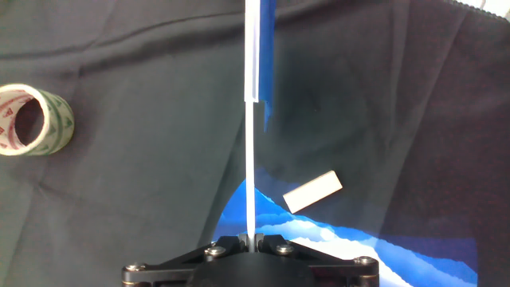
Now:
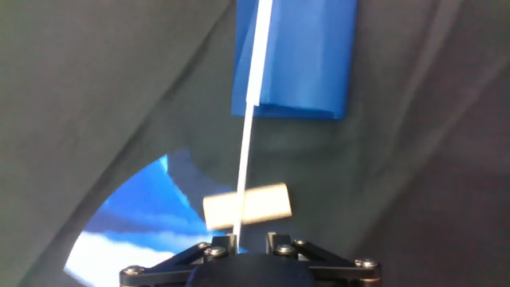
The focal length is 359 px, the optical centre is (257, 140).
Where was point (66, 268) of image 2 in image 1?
hidden
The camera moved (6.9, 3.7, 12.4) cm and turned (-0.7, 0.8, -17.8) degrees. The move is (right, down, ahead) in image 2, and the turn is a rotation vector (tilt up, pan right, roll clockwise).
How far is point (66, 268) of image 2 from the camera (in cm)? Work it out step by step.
In image 1: hidden, so can't triangulate
Depth ≈ 35.0 cm
